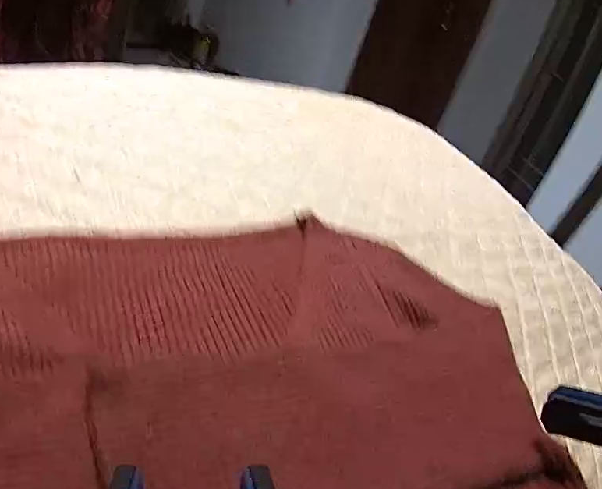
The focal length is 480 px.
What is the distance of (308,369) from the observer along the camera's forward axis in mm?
201

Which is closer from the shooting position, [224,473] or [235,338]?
[224,473]

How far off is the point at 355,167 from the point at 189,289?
24.4 cm

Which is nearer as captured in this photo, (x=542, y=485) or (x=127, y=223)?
(x=542, y=485)

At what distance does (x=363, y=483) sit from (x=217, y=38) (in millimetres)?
3243

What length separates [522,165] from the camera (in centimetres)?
273.7

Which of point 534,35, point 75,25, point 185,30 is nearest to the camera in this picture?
point 75,25

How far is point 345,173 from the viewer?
1.312 ft

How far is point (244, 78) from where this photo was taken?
2835mm

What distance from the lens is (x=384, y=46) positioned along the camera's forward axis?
239.9 centimetres

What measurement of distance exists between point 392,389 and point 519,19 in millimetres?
2968

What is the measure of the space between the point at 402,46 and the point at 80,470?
276.2 cm

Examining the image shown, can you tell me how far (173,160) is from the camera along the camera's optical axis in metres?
0.320

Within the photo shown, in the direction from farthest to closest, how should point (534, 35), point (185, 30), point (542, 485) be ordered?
1. point (185, 30)
2. point (534, 35)
3. point (542, 485)

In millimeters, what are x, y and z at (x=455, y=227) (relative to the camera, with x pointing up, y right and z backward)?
(19, 134, -403)

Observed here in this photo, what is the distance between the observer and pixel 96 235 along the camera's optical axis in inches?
8.83

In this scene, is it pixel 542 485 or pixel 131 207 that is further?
pixel 131 207

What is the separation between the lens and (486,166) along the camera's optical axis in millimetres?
2883

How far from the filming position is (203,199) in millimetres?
292

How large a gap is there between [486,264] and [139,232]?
0.885 feet

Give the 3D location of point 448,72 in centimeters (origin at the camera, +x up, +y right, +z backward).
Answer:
(112.4, 97.8, -285.8)

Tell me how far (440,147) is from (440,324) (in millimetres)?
379

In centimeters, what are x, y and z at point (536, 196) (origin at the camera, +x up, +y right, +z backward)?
(19.6, 79.8, -148.2)
